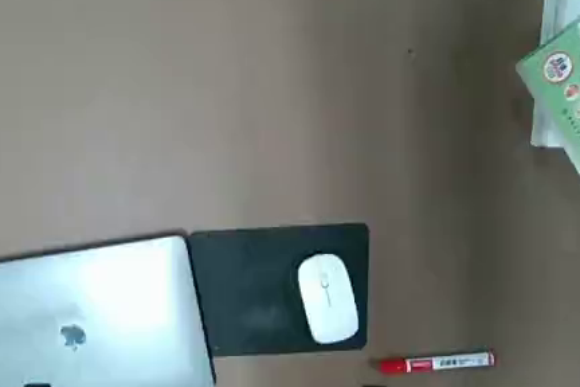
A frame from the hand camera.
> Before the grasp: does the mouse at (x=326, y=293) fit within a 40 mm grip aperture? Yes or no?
no
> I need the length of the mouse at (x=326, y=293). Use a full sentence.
The actual length of the mouse at (x=326, y=293) is close to 109 mm.
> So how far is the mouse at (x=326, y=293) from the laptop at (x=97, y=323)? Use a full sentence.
The straight-line distance between the mouse at (x=326, y=293) and the laptop at (x=97, y=323) is 273 mm.
